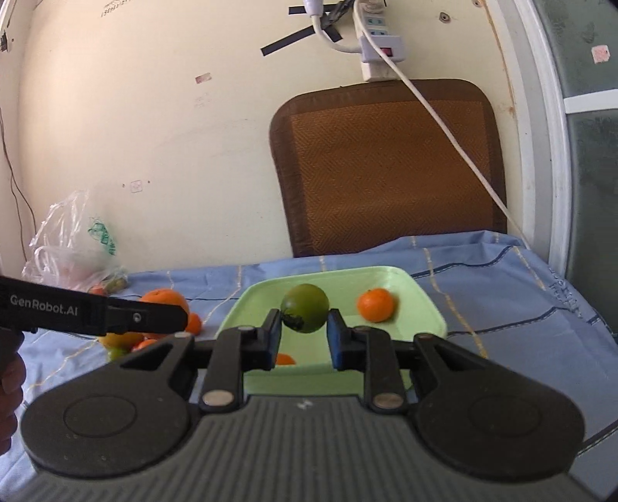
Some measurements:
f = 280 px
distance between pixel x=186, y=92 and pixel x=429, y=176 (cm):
46.6
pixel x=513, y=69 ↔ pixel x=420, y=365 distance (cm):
54.7
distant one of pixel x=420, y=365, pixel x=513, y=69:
pixel x=513, y=69
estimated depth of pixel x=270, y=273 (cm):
49.9
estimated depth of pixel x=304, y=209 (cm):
47.2
